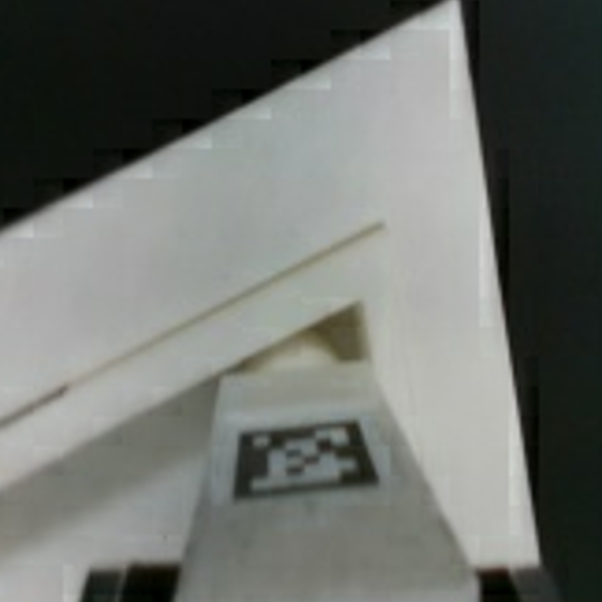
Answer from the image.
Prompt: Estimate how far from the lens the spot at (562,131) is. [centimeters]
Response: around 15.0 cm

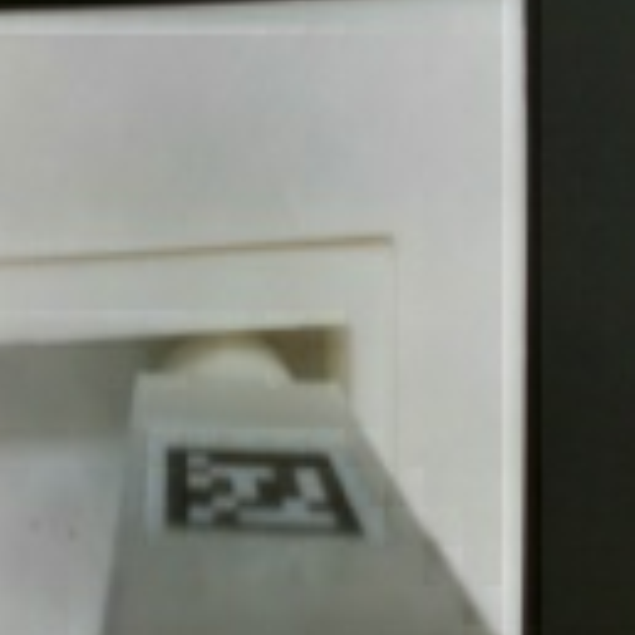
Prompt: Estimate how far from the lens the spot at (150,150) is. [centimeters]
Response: around 11.6 cm

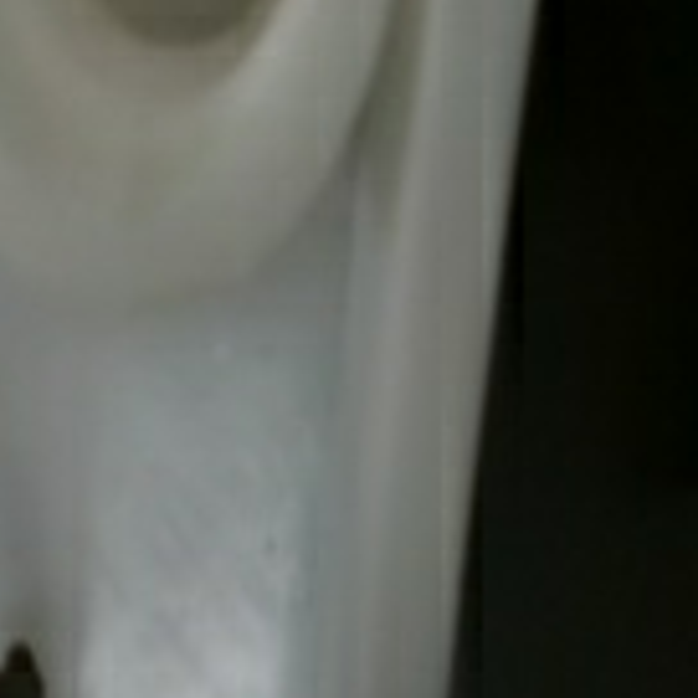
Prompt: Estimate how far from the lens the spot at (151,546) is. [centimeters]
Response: around 9.6 cm

